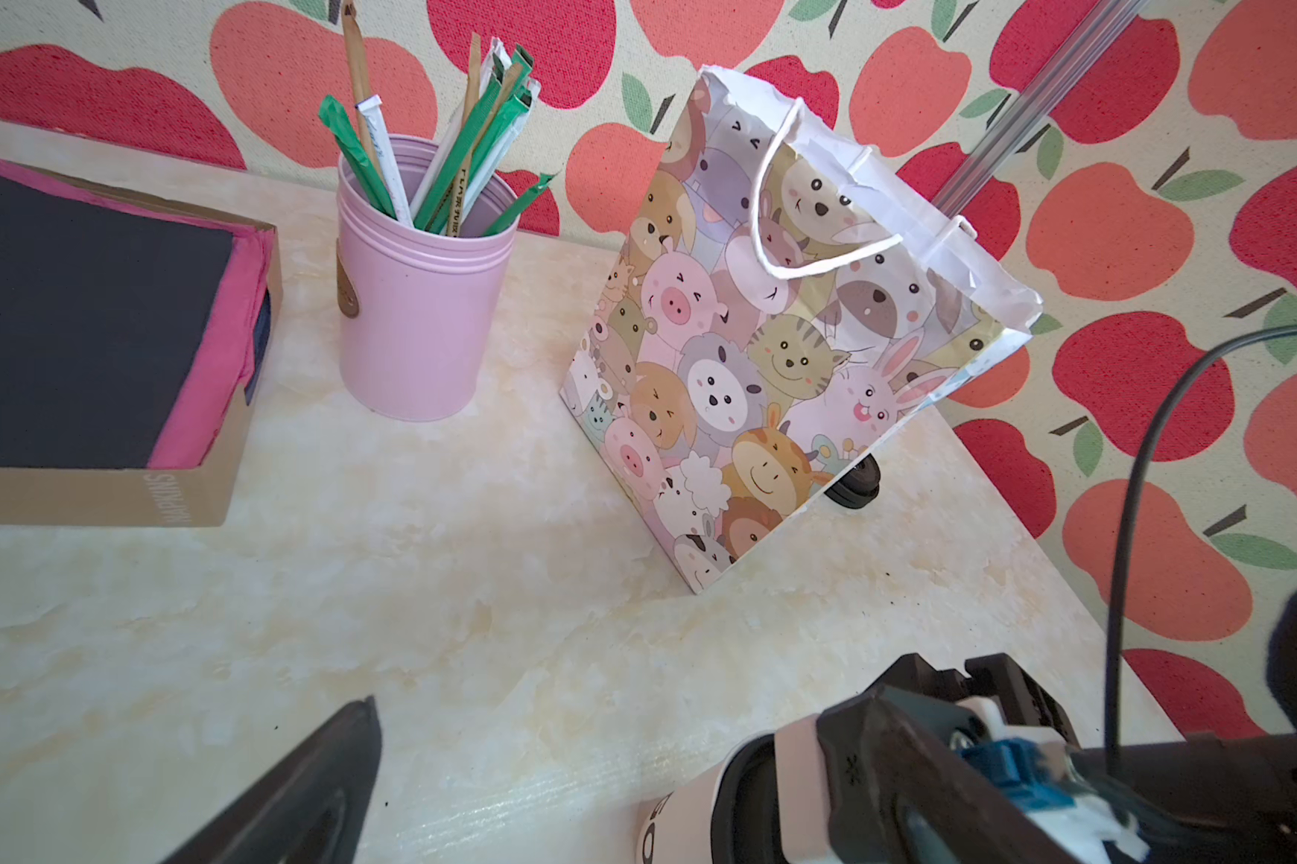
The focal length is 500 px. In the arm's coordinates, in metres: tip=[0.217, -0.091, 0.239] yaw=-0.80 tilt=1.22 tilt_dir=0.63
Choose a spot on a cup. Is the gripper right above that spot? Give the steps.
Cup: at (677, 824)
Going straight down, the gripper lands at: (448, 846)
Error right in the image ≈ 0.100 m
Error up in the image ≈ 0.006 m
Image right, in the arm's axes = (cos(yaw), sin(yaw)) = (cos(-0.80), sin(-0.80)) = (0.697, -0.717)
Image up, in the arm's axes = (-sin(yaw), cos(yaw)) = (0.717, 0.697)
Move = error right × image right + error up × image up = 0.100 × (0.697, -0.717) + 0.006 × (0.717, 0.697) = (0.074, -0.068) m
Goal = tip + move = (0.217, -0.091) + (0.074, -0.068) = (0.291, -0.159) m
Length of the move = √(0.074² + (-0.068)²) = 0.100 m
Lined up (within 0.02 m)? 0.100 ≥ 0.02, so no
